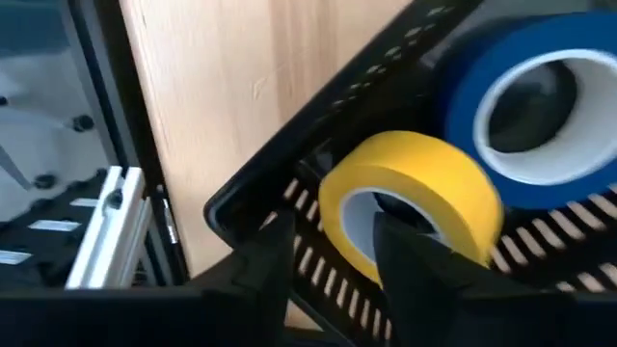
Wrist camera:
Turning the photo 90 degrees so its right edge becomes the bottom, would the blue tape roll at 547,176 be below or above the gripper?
below

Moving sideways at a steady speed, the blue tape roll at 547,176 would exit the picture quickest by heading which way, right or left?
right

